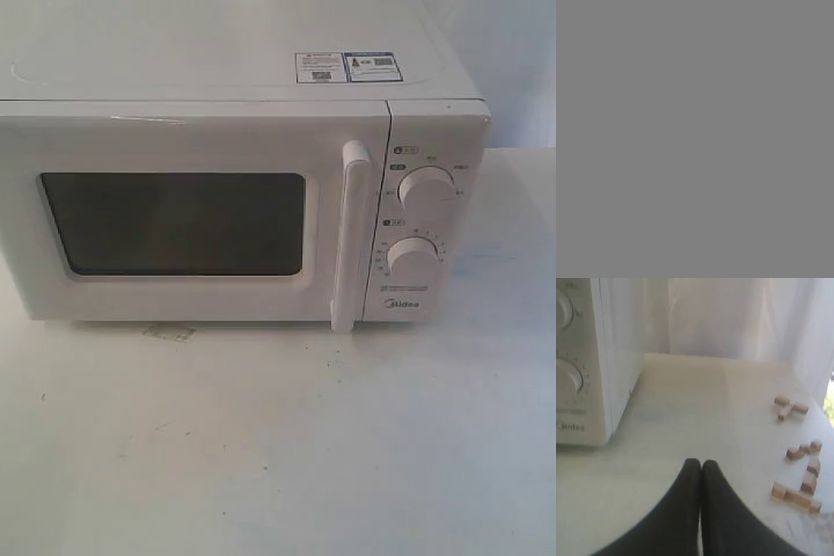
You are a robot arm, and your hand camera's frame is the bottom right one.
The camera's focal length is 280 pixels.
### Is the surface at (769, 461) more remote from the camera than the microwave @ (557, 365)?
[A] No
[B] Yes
[B]

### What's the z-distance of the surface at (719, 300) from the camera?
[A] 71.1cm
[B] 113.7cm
[A]

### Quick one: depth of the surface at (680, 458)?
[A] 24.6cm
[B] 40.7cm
[B]

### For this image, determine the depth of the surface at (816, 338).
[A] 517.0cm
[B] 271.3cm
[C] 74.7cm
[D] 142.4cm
[C]

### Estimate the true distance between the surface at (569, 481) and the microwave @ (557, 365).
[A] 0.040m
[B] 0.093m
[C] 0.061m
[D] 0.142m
[D]

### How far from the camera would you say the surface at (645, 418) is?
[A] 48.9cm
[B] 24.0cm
[A]

